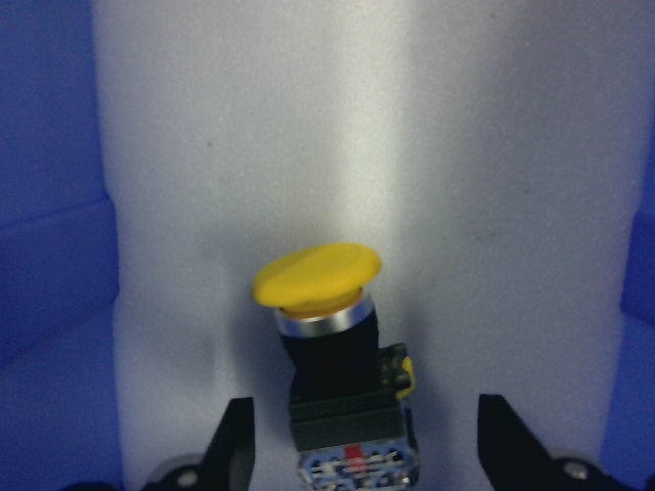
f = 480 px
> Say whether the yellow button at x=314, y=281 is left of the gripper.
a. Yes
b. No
a
